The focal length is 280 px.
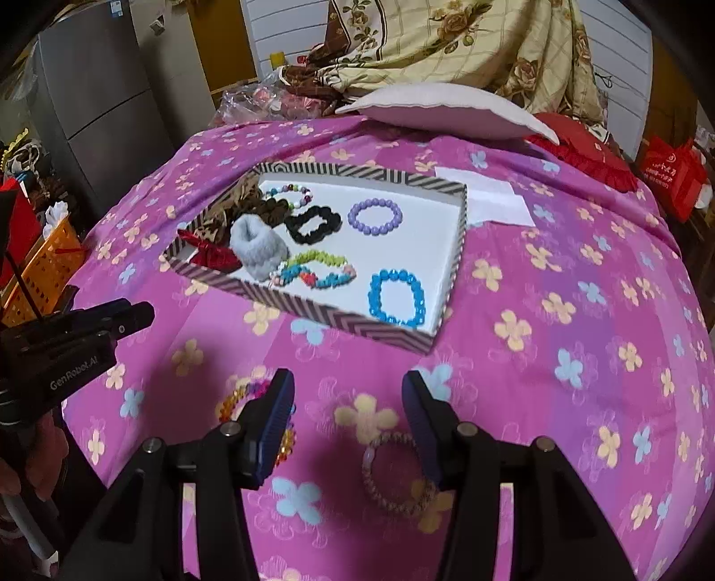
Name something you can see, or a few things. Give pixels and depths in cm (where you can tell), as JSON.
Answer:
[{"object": "braided bracelet", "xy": [398, 474]}, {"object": "pink floral cloth", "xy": [559, 358], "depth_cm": 19.3}, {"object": "striped tray", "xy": [309, 309], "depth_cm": 22.7}]

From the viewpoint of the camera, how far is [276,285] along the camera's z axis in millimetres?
274

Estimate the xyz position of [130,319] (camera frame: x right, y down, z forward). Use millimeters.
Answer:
(-142, 9, 140)

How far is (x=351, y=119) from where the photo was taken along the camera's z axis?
556 millimetres

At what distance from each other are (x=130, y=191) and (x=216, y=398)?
30.82 inches

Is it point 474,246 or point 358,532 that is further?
point 474,246

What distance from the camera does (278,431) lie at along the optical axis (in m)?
0.09

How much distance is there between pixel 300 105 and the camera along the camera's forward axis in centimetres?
72.1

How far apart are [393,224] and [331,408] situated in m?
0.21

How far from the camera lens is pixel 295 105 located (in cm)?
72.6

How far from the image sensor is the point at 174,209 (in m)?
0.41

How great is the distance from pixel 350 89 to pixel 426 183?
637 millimetres

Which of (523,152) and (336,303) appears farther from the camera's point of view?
(523,152)

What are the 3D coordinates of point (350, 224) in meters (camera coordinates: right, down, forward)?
(0.006, -0.099, 0.323)

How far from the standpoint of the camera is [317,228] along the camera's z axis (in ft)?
1.07

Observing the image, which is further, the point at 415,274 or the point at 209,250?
the point at 209,250

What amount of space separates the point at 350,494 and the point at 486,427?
0.11 meters

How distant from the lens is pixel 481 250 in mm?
276
